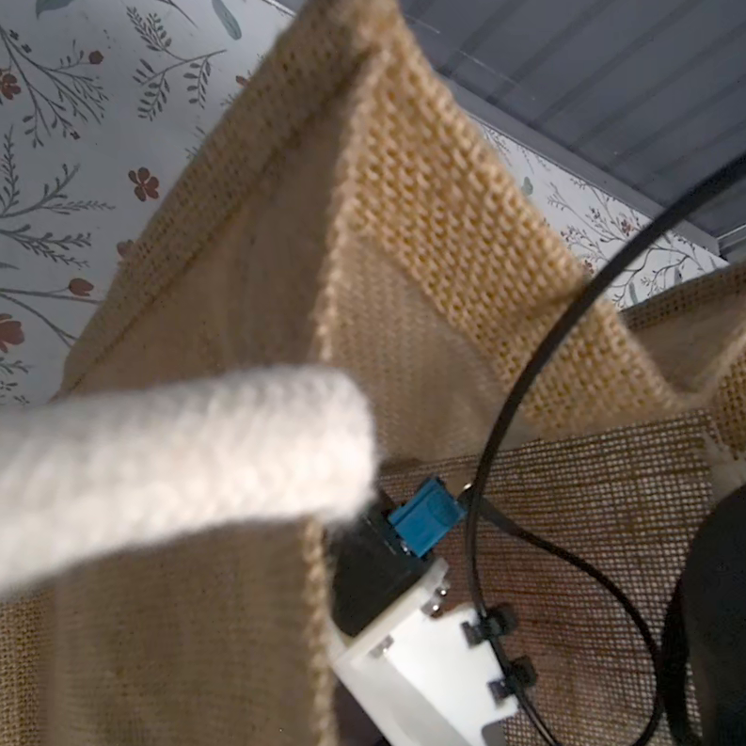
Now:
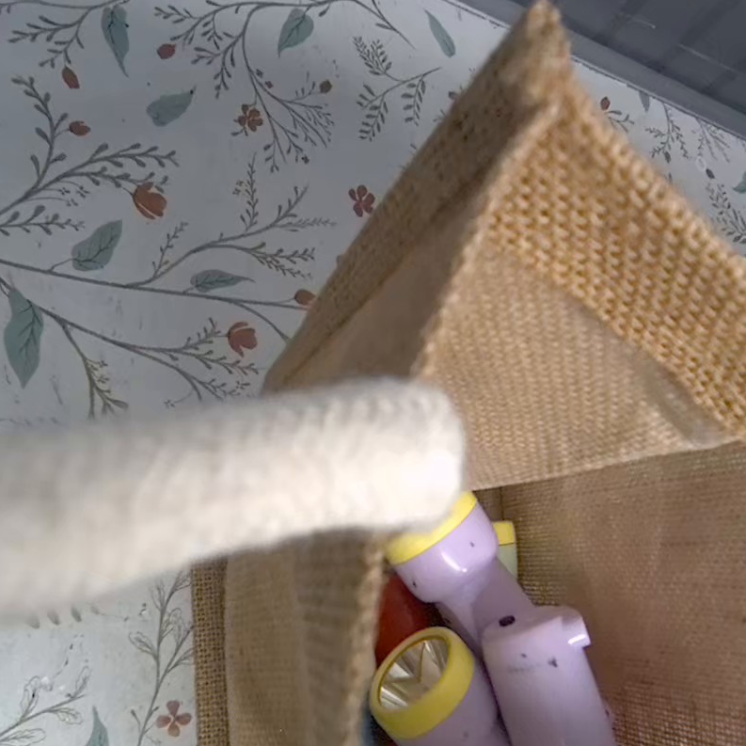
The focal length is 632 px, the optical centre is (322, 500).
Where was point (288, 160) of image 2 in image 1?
[54, 134]
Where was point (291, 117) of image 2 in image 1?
[55, 87]
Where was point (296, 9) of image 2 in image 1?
out of view
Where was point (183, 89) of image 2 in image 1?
out of view
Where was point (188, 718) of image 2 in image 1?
out of view
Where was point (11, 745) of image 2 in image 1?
out of view
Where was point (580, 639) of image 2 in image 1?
moved
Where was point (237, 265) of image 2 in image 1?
out of view
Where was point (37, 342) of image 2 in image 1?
out of view
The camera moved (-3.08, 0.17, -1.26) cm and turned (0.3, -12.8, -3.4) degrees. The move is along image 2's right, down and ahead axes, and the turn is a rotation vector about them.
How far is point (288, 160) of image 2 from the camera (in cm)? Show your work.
Match in image 1: (54, 134)
Lens distortion: small, but non-square pixels can throw off triangulation
Estimated depth ~ 34.2 cm
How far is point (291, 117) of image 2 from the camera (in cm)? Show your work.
Match in image 1: (55, 87)
Lens distortion: small, but non-square pixels can throw off triangulation
Estimated depth ~ 34.6 cm
